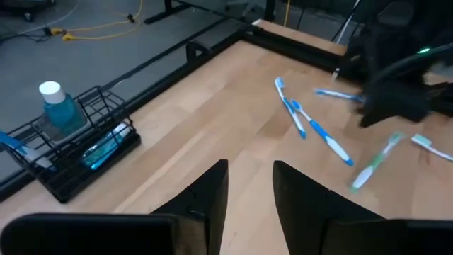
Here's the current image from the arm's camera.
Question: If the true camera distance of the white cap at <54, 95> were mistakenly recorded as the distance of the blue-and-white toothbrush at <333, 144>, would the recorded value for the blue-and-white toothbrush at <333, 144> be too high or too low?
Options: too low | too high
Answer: too low

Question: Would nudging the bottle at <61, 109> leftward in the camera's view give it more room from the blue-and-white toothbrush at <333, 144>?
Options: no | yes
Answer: yes

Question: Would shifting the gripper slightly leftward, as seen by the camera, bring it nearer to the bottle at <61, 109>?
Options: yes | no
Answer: yes

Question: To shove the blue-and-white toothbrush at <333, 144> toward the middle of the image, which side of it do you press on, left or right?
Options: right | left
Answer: right

